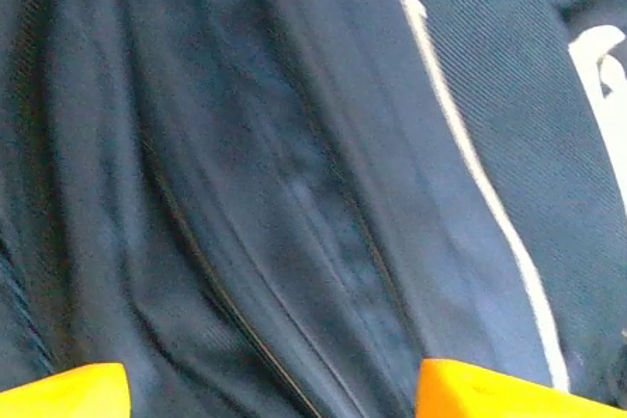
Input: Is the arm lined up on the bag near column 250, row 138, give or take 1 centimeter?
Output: no
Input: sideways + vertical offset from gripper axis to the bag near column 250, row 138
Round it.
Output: left by 1 centimeter and up by 2 centimeters
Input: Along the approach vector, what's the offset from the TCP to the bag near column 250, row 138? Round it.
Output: 7 centimeters
